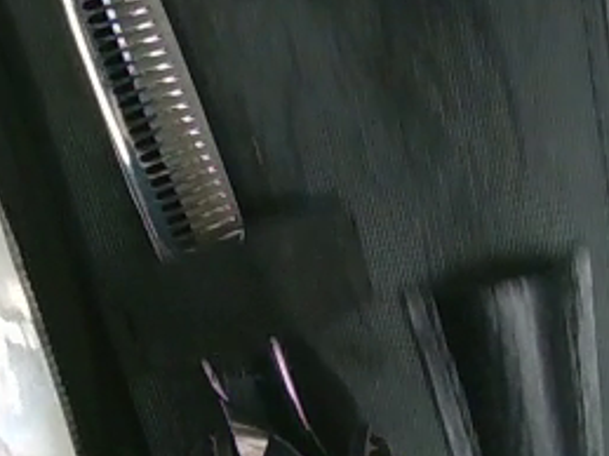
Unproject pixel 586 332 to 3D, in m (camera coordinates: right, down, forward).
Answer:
(0.047, 0.017, 0.152)

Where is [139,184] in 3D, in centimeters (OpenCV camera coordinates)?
(-2.4, -0.6, 13.8)

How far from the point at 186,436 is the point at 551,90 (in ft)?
0.259

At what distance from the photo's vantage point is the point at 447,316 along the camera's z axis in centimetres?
14.8

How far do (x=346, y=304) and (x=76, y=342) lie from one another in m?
0.042

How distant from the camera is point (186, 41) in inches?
5.29

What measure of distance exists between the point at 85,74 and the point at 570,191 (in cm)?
7.5

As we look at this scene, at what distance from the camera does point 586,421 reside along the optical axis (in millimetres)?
156

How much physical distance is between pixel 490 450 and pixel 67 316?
7.4 cm

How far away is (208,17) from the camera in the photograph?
13.4 centimetres

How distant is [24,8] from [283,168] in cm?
4.2

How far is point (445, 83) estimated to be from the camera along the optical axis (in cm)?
13.9

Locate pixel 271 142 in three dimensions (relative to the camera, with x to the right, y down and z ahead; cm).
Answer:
(-0.5, -1.2, 13.9)

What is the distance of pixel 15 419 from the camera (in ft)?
0.491

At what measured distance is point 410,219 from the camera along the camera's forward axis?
14.3 centimetres

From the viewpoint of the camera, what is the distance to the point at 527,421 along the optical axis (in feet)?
0.507

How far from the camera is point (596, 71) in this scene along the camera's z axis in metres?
0.142

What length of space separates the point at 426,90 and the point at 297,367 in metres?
0.047
